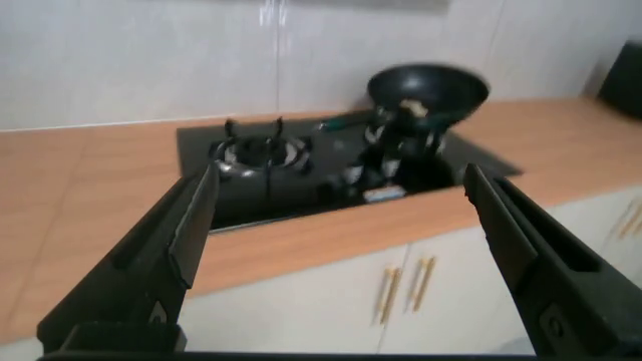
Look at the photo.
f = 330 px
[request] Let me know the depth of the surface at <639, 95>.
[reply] 103 cm
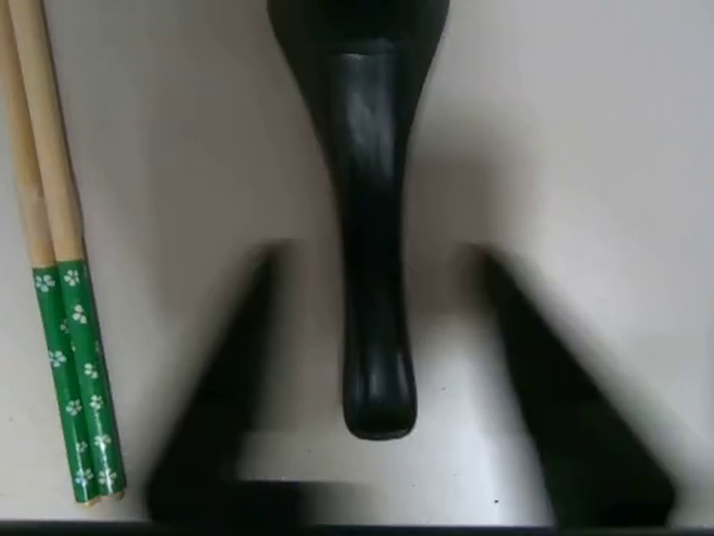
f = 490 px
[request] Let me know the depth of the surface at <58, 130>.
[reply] 14 cm
